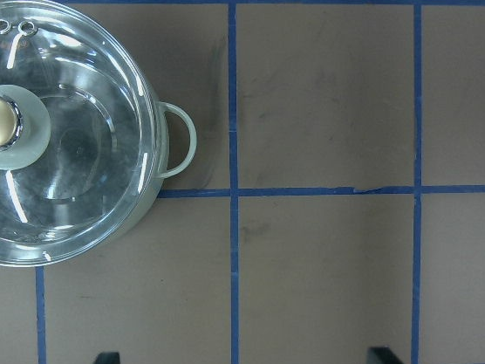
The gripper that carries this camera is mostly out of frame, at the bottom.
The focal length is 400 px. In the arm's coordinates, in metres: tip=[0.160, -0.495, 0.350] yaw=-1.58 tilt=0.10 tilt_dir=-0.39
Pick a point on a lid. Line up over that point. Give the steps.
Lid: at (11, 191)
Going straight down, the gripper lands at: (211, 255)
Error right in the picture ≈ -0.213 m
Error up in the picture ≈ 0.081 m
Picture right, in the arm's axes = (cos(yaw), sin(yaw)) = (cos(-1.58), sin(-1.58)) = (-0.009, -1.000)
Picture up, in the arm's axes = (-sin(yaw), cos(yaw)) = (1.000, -0.009)
Move = error right × picture right + error up × picture up = -0.213 × (-0.009, -1.000) + 0.081 × (1.000, -0.009) = (0.083, 0.212) m
Target = tip + move = (0.160, -0.495) + (0.083, 0.212) = (0.243, -0.283) m
Distance to move = √(0.083² + 0.212²) = 0.228 m
Already lined up (within 0.02 m)? 0.228 ≥ 0.02, so no
